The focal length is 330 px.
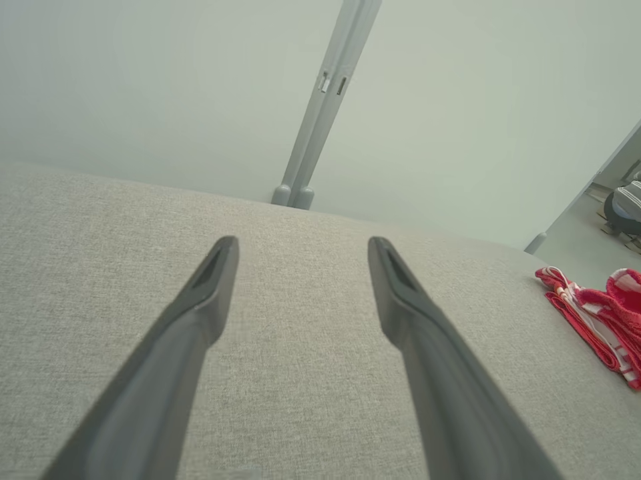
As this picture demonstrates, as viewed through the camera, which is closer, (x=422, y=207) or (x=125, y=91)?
(x=125, y=91)

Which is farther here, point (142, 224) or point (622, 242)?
point (622, 242)

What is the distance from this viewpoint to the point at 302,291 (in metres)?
0.291

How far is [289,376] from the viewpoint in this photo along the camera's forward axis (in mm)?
222

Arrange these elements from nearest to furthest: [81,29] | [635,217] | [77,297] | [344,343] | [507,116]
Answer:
[77,297] < [344,343] < [81,29] < [507,116] < [635,217]

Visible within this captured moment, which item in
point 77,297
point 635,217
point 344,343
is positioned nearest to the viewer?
point 77,297

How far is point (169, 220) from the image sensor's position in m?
0.303

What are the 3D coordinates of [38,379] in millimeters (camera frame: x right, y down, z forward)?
(-151, 76, 160)

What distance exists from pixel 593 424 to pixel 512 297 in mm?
158

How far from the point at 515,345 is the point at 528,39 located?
694mm

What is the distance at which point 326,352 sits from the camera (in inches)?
9.76

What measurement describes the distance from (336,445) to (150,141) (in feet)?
1.939

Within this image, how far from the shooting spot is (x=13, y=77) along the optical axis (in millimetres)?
445

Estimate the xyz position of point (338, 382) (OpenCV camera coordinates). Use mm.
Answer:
(13, 100, 233)

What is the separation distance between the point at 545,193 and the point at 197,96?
1.056 metres

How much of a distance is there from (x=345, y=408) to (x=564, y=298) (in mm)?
396

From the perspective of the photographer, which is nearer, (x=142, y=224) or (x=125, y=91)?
(x=142, y=224)

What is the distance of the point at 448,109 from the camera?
0.756m

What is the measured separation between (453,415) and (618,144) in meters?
1.312

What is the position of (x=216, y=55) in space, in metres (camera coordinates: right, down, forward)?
(-0.176, -0.316, 0.530)

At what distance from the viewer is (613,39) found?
2.524 feet

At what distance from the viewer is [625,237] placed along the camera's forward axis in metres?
2.476

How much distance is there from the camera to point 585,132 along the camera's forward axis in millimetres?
939
